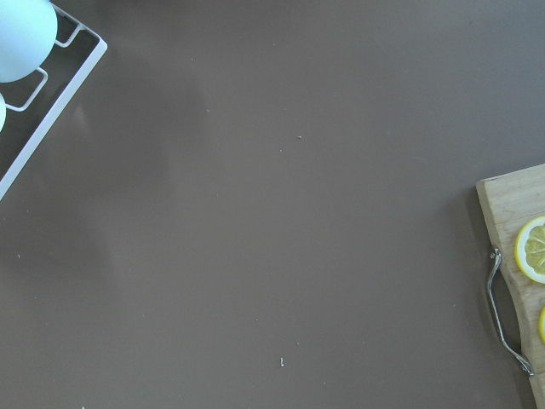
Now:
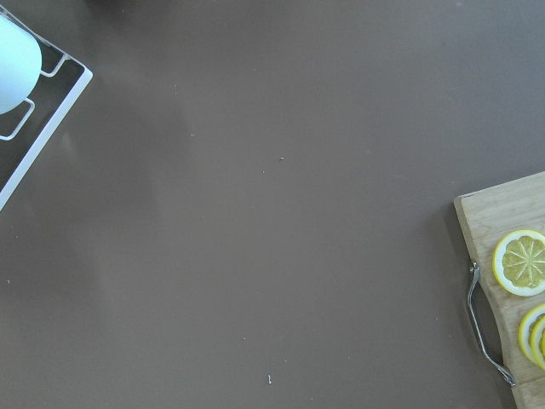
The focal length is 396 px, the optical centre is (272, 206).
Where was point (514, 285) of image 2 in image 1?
[536, 272]
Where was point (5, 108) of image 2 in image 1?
[17, 75]
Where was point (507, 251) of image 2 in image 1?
[531, 237]
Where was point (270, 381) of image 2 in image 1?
[282, 364]
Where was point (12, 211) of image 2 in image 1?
[23, 184]
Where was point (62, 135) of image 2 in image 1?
[75, 108]
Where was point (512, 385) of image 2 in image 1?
[530, 375]
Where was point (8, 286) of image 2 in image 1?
[18, 260]
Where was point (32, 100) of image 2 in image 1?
[45, 70]
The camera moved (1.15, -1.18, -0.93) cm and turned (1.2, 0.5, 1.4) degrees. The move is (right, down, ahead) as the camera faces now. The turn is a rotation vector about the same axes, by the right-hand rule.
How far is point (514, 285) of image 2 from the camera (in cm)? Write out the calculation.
Same point in image 1: (536, 272)
Lens distortion: small
Corrected for the turn = (536, 272) rotated by (-1.2, -0.5, -1.4) degrees = (534, 274)
Shift in x = 534 − 514 = 20 px
Pixels from centre = 534 − 272 = 262 px
Depth = (focal length × move right − pixels from centre × move ahead) / shift = (396 × 1.15 − 262 × (-0.93)) / 20 = (455.4 − (-243.66)) / 20 = 699.06 / 20 = 35.0 cm
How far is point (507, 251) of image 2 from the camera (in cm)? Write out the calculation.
Same point in image 1: (531, 237)
Lens distortion: small
Corrected for the turn = (531, 237) rotated by (-1.2, -0.5, -1.4) degrees = (527, 239)
Shift in x = 527 − 507 = 20 px
Pixels from centre = 527 − 272 = 255 px
Depth = (focal length × move right − pixels from centre × move ahead) / shift = (396 × 1.15 − 255 × (-0.93)) / 20 = (455.4 − (-237.15)) / 20 = 692.55 / 20 = 34.6 cm
